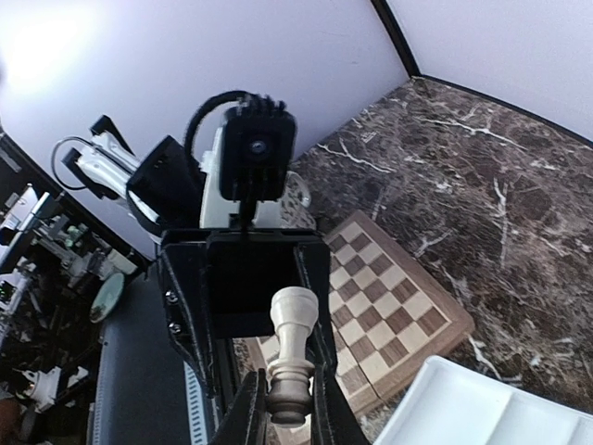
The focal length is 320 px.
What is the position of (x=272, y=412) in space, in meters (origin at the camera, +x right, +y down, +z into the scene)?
(-0.004, 0.047, 0.069)

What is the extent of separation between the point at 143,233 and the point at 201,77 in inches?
19.04

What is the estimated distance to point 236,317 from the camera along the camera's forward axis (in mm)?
195

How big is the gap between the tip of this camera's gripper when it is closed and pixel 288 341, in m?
0.014

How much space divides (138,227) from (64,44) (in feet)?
1.838

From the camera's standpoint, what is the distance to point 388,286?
41.6 centimetres

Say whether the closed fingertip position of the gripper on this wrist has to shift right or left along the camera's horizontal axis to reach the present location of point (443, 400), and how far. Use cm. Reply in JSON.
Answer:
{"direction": "right", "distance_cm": 17.7}

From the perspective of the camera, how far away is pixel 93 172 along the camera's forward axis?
358mm

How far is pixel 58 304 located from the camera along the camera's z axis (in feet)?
9.545

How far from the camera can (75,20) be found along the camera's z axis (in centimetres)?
53.1

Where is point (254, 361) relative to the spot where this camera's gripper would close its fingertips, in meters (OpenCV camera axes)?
(-0.052, 0.162, 0.366)

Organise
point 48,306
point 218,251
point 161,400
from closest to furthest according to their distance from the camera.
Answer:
point 218,251
point 161,400
point 48,306

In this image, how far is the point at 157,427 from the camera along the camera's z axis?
49.1 cm

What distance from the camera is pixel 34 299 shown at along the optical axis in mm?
2732

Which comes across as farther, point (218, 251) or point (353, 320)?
point (353, 320)

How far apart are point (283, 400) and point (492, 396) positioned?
0.323 meters

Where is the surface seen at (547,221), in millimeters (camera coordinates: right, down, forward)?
(362, -3, 341)

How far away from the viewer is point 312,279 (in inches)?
6.47

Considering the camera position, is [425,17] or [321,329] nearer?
[321,329]

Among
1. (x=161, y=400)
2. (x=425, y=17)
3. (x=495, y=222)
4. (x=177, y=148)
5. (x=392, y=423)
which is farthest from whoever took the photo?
(x=425, y=17)

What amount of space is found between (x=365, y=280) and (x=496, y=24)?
0.527 m

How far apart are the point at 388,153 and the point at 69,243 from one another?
1.319m

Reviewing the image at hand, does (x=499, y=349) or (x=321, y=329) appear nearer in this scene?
(x=321, y=329)

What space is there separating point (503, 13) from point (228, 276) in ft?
1.998

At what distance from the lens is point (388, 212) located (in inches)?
21.00

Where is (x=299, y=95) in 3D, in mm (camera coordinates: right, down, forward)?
(32, -342, 803)

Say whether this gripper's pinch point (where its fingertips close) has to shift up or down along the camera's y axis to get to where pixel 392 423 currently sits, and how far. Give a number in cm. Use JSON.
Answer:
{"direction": "down", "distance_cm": 16.0}
